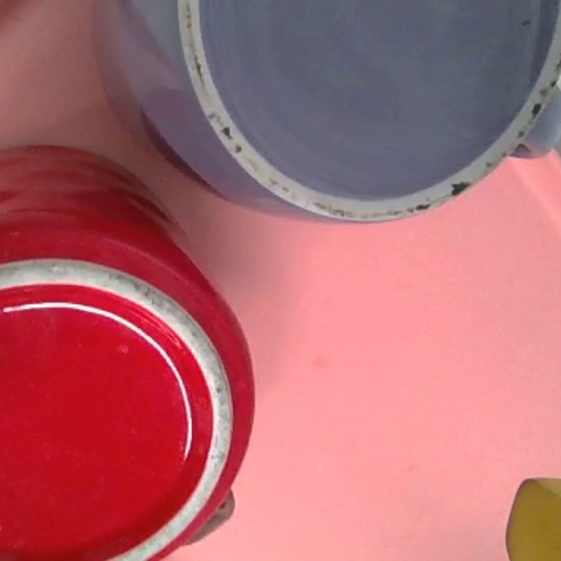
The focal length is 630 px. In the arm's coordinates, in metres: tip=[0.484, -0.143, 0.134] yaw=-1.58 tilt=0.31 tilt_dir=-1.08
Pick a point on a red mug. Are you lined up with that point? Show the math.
Red mug: at (40, 398)
Going straight down, the gripper lands at: (162, 421)
Error right in the image ≈ -0.022 m
Error up in the image ≈ 0.006 m
Image right, in the arm's axes = (cos(yaw), sin(yaw)) = (cos(-1.58), sin(-1.58)) = (-0.009, -1.000)
Image up, in the arm's axes = (-sin(yaw), cos(yaw)) = (1.000, -0.009)
Move = error right · image right + error up · image up = -0.022 · (-0.009, -1.000) + 0.006 · (1.000, -0.009) = (0.006, 0.022) m
New position = tip + move = (0.484, -0.143) + (0.006, 0.022) = (0.490, -0.121) m
Length of the move = √(0.006² + 0.022²) = 0.023 m
Lined up (within 0.02 m)? 0.023 ≥ 0.02, so no
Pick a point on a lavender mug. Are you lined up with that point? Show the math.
Lavender mug: at (362, 35)
Going straight down, the gripper lands at: (162, 421)
Error right in the image ≈ 0.034 m
Error up in the image ≈ 0.068 m
Image right, in the arm's axes = (cos(yaw), sin(yaw)) = (cos(-1.58), sin(-1.58)) = (-0.009, -1.000)
Image up, in the arm's axes = (-sin(yaw), cos(yaw)) = (1.000, -0.009)
Move = error right · image right + error up · image up = 0.034 · (-0.009, -1.000) + 0.068 · (1.000, -0.009) = (0.068, -0.035) m
New position = tip + move = (0.484, -0.143) + (0.068, -0.035) = (0.552, -0.178) m
Length of the move = √(0.068² + (-0.035)²) = 0.076 m
Lined up (within 0.02 m)? 0.076 ≥ 0.02, so no
